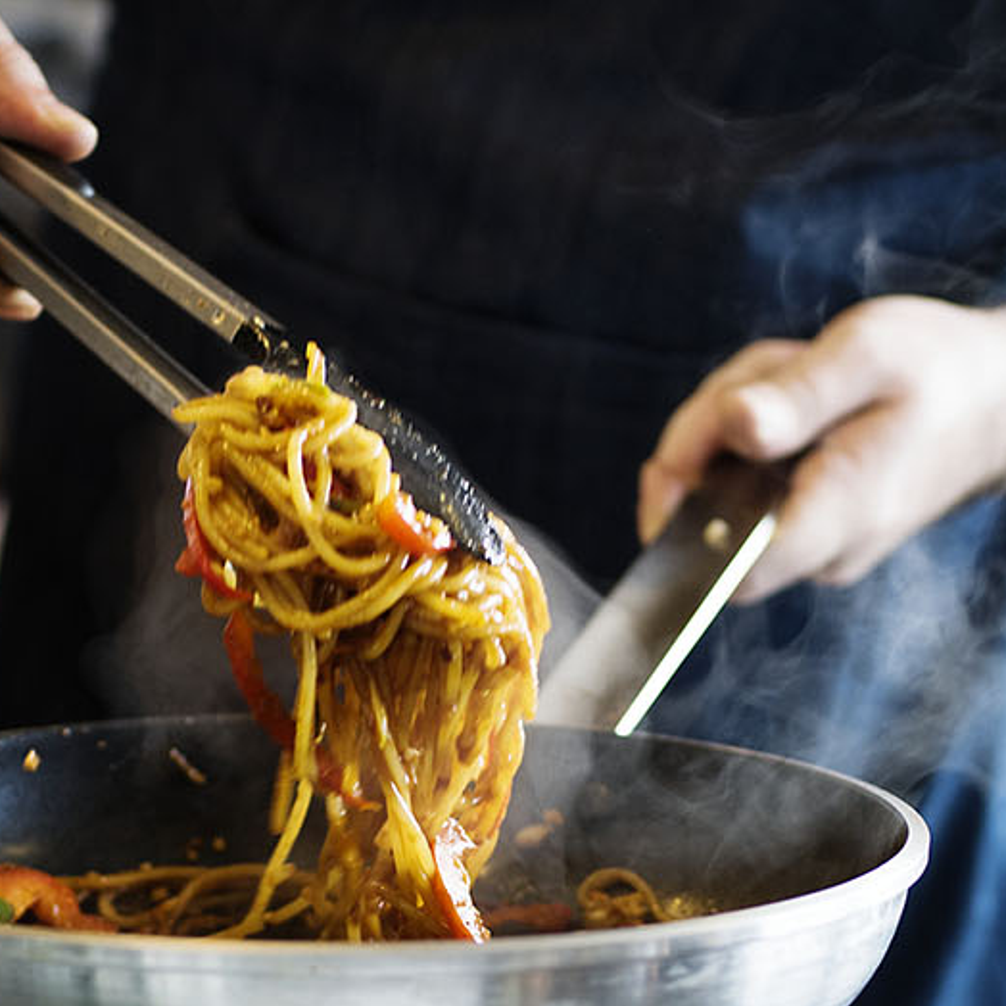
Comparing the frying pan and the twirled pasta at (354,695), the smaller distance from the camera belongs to the frying pan.
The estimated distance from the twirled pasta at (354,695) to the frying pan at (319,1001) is 0.237m.
